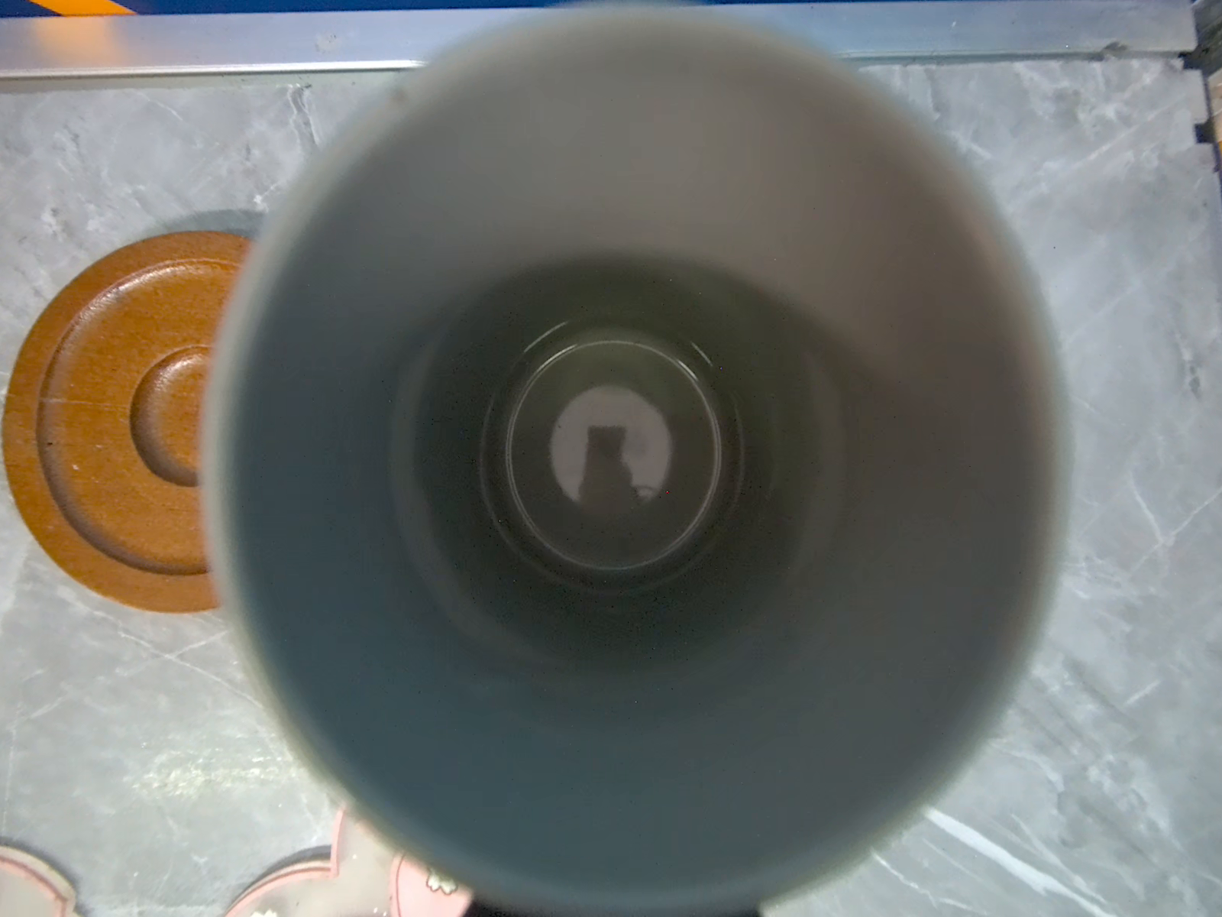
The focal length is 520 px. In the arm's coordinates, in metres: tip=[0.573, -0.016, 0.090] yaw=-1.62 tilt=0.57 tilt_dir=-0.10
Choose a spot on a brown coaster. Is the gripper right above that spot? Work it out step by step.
Brown coaster: pixel (102, 409)
Spot straight below the gripper: (606, 738)
Offset right in the image ≈ -0.152 m
Offset up in the image ≈ 0.068 m
Image right, in the arm's axes = (cos(yaw), sin(yaw)) = (cos(-1.62), sin(-1.62)) = (-0.049, -0.999)
Image up, in the arm's axes = (-sin(yaw), cos(yaw)) = (0.999, -0.049)
Move = offset right × image right + offset up × image up = -0.152 × (-0.049, -0.999) + 0.068 × (0.999, -0.049) = (0.075, 0.149) m
New position = tip + move = (0.573, -0.016) + (0.075, 0.149) = (0.648, 0.133) m
Length of the move = √(0.075² + 0.149²) = 0.167 m
Lined up (within 0.02 m)? 0.167 ≥ 0.02, so no
